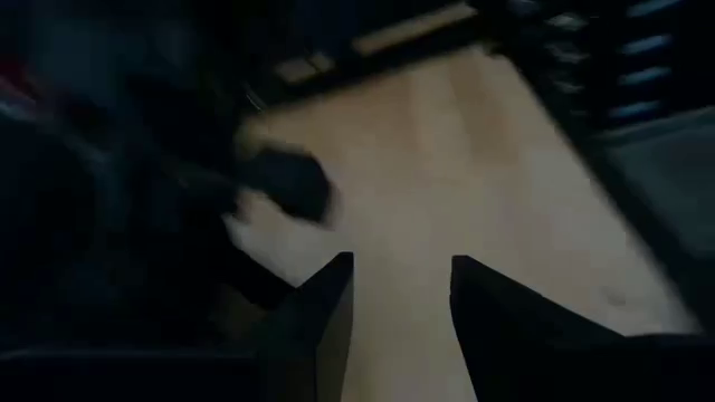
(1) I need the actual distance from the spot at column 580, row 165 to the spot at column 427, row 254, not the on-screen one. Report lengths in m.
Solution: 0.139 meters
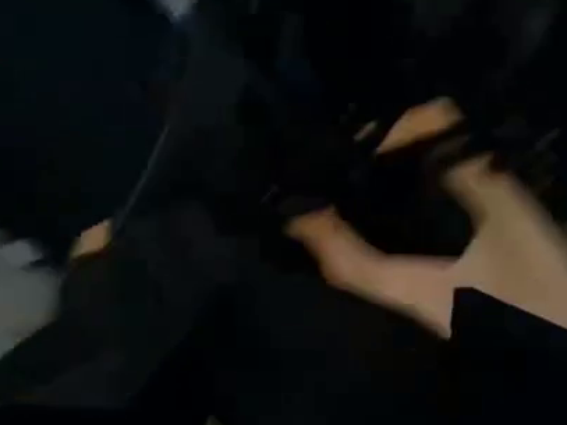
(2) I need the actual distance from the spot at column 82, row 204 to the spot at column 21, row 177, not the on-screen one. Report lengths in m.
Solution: 0.190 meters
